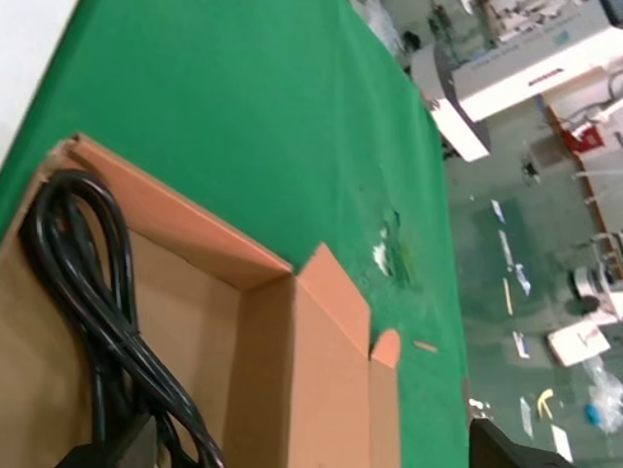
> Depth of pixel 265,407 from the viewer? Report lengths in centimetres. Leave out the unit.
32.3
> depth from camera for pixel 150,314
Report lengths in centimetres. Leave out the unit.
31.6
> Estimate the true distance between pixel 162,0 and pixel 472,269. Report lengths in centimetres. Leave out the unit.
292.2
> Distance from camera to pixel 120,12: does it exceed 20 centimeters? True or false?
true
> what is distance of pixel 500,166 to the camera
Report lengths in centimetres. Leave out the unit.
460.6
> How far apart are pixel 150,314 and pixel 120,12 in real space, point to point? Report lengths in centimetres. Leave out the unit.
23.6
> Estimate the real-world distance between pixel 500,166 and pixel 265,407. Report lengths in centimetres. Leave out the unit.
467.8
